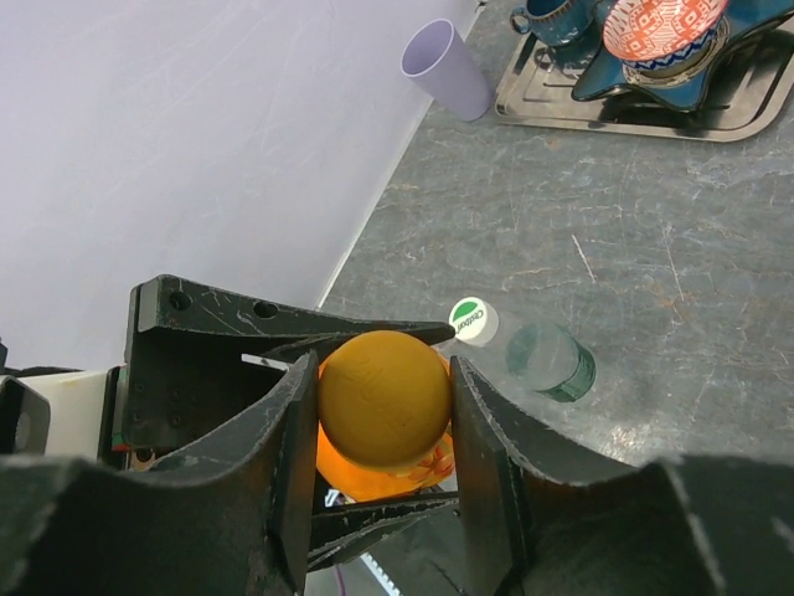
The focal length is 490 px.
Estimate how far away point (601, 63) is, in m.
0.569
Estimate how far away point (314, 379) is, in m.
0.128
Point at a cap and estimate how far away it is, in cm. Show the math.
Position in the image: (473, 317)
Edge pixels: (451, 312), (497, 330)
Apparent size = √((497 - 451)² + (330 - 312)²) = 49 px
Actual size ≈ 3.5 cm
Distance = focal length · actual size / apparent size = 490 · 3.5 / 49 = 35.0 cm
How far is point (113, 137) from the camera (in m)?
0.604
